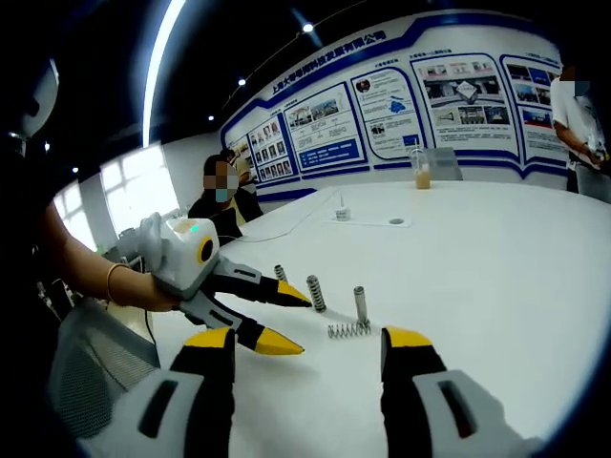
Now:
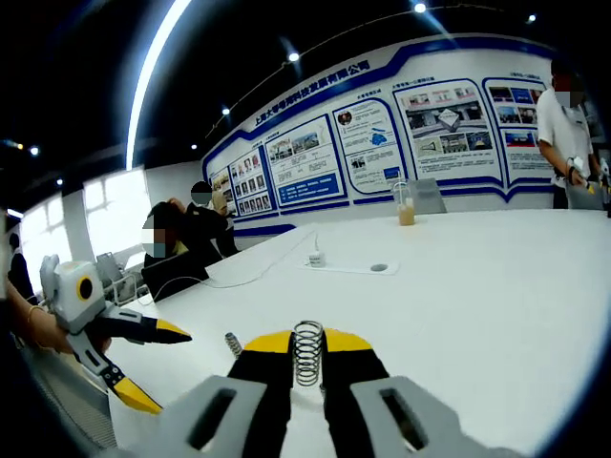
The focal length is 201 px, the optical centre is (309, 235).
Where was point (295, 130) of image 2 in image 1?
[314, 97]
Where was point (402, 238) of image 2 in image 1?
[419, 199]
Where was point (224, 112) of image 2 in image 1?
[240, 82]
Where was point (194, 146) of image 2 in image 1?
[211, 117]
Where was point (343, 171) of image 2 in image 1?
[363, 136]
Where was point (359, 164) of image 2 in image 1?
[378, 130]
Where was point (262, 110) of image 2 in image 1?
[278, 78]
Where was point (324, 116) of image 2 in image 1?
[342, 84]
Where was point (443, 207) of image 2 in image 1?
[460, 175]
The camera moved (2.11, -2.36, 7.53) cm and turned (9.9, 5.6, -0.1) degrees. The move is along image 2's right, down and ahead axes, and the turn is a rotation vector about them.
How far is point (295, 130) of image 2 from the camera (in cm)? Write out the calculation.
In image 1: (314, 97)
Lens distortion: too large to triangulate
Estimated depth ≈ 245.0 cm
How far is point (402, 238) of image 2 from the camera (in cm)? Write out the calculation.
In image 1: (419, 199)
Lens distortion: too large to triangulate
Estimated depth ≈ 61.2 cm
